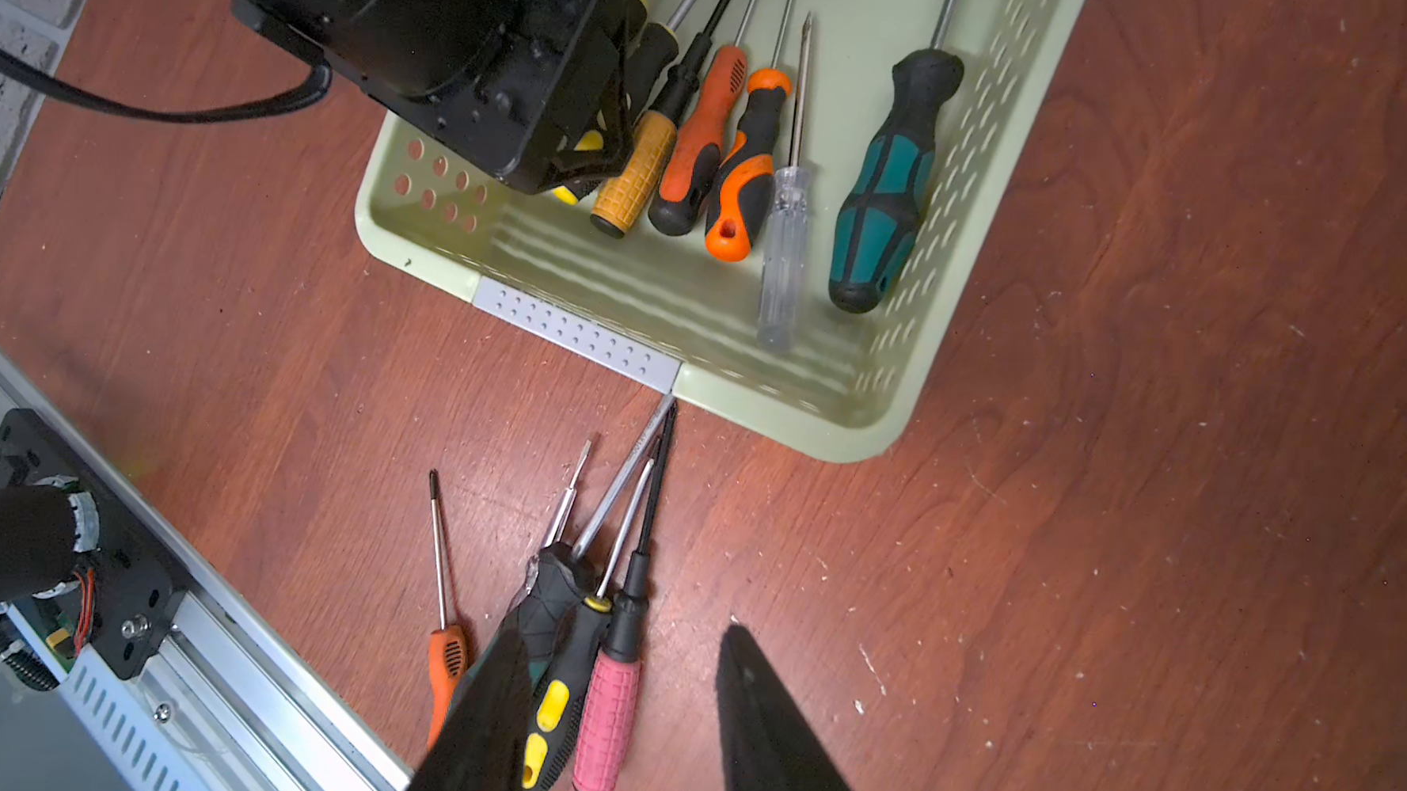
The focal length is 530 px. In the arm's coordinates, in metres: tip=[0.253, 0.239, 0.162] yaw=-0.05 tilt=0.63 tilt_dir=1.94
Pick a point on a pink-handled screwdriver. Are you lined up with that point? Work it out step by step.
Pink-handled screwdriver: at (608, 719)
Going straight down, the gripper lands at: (716, 506)
Offset right in the image ≈ -0.046 m
Offset up in the image ≈ -0.083 m
Image right, in the arm's axes = (cos(yaw), sin(yaw)) = (cos(-0.05), sin(-0.05)) = (0.999, -0.050)
Image up, in the arm's axes = (-sin(yaw), cos(yaw)) = (0.050, 0.999)
Move = offset right · image right + offset up · image up = -0.046 · (0.999, -0.050) + (-0.083) · (0.050, 0.999) = (-0.050, -0.081) m
Goal = tip + move = (0.253, 0.239) + (-0.050, -0.081) = (0.203, 0.158) m
Length of the move = √((-0.050)² + (-0.081)²) = 0.095 m
Lined up (within 0.02 m)? 0.095 ≥ 0.02, so no
